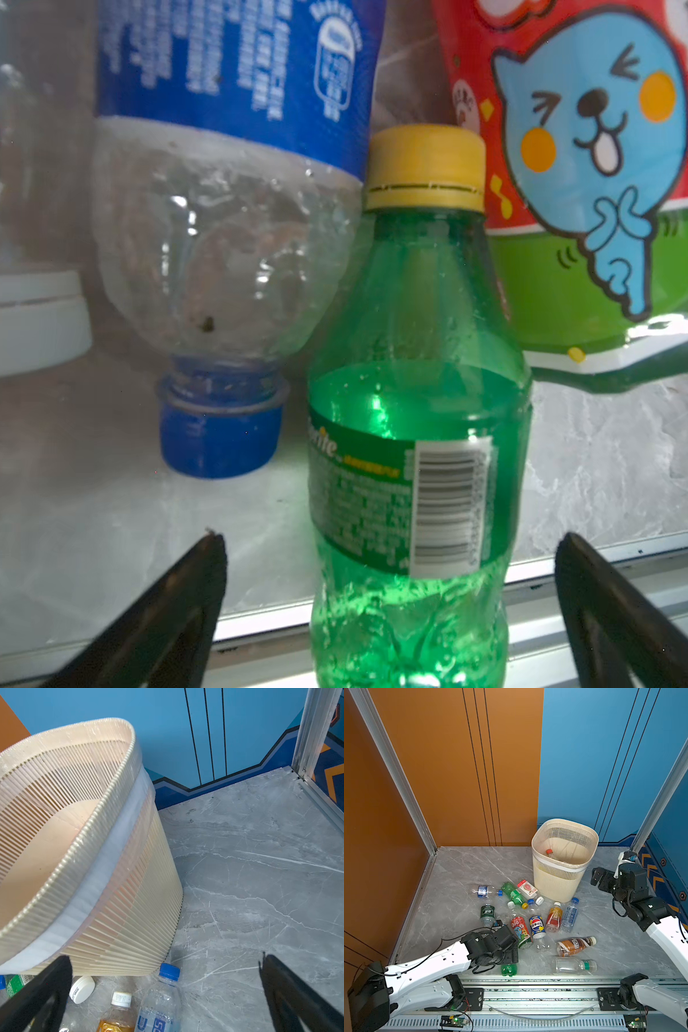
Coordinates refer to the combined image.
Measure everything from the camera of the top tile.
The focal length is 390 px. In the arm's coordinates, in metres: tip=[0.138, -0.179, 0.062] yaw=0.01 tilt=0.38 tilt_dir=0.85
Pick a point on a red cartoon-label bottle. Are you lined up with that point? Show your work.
Red cartoon-label bottle: at (600, 179)
Where the gripper would land: (389, 560)
Error right in the image ≈ 0.047 m
Error up in the image ≈ 0.084 m
Image right, in the arm's axes = (cos(yaw), sin(yaw)) = (cos(0.01), sin(0.01)) = (1.000, 0.010)
Image up, in the arm's axes = (-sin(yaw), cos(yaw)) = (-0.010, 1.000)
Move = error right * image right + error up * image up = 0.047 * (1.000, 0.010) + 0.084 * (-0.010, 1.000) = (0.046, 0.084) m
Target = tip + move = (0.138, -0.179) + (0.046, 0.084) = (0.184, -0.095) m
Length of the move = sqrt(0.046^2 + 0.084^2) = 0.096 m
Lined up (within 0.02 m)? 0.096 >= 0.02, so no
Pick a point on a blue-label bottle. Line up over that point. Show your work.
Blue-label bottle: at (223, 179)
Where the gripper would land: (389, 560)
Error right in the image ≈ -0.030 m
Error up in the image ≈ 0.080 m
Image right, in the arm's axes = (cos(yaw), sin(yaw)) = (cos(0.01), sin(0.01)) = (1.000, 0.010)
Image up, in the arm's axes = (-sin(yaw), cos(yaw)) = (-0.010, 1.000)
Move = error right * image right + error up * image up = -0.030 * (1.000, 0.010) + 0.080 * (-0.010, 1.000) = (-0.031, 0.080) m
Target = tip + move = (0.138, -0.179) + (-0.031, 0.080) = (0.107, -0.099) m
Length of the move = sqrt((-0.031)^2 + 0.080^2) = 0.086 m
Lined up to begin with (within 0.02 m)? 0.086 >= 0.02, so no
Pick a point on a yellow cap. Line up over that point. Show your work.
Yellow cap: at (426, 167)
Where the gripper would land: (389, 560)
Error right in the image ≈ 0.011 m
Error up in the image ≈ 0.086 m
Image right, in the arm's axes = (cos(yaw), sin(yaw)) = (cos(0.01), sin(0.01)) = (1.000, 0.010)
Image up, in the arm's axes = (-sin(yaw), cos(yaw)) = (-0.010, 1.000)
Move = error right * image right + error up * image up = 0.011 * (1.000, 0.010) + 0.086 * (-0.010, 1.000) = (0.010, 0.086) m
Target = tip + move = (0.138, -0.179) + (0.010, 0.086) = (0.148, -0.093) m
Length of the move = sqrt(0.010^2 + 0.086^2) = 0.087 m
Lined up to begin with (within 0.02 m)? 0.087 >= 0.02, so no
